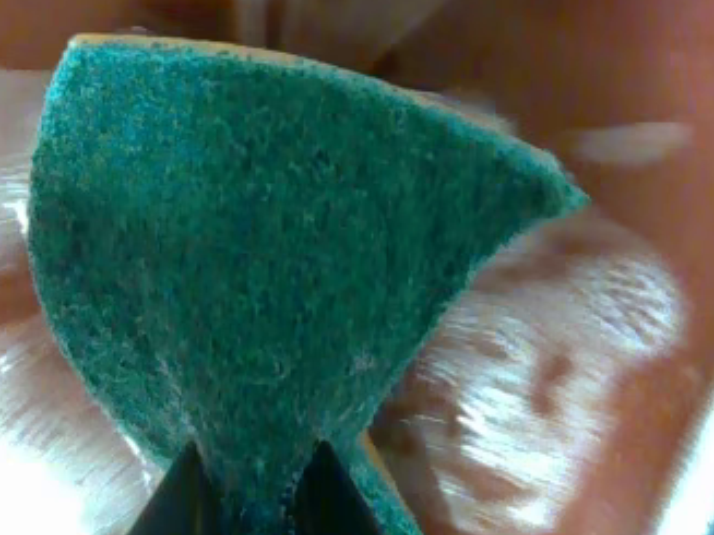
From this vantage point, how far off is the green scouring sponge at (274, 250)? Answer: 86 millimeters from the camera.
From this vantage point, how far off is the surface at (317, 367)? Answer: 88 millimeters from the camera.
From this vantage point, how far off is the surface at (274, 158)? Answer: 85 millimeters from the camera.
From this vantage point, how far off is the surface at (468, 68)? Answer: 107 millimeters from the camera.
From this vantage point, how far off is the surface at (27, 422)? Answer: 100 millimeters from the camera.
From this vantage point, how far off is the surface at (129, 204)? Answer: 86 millimeters from the camera.
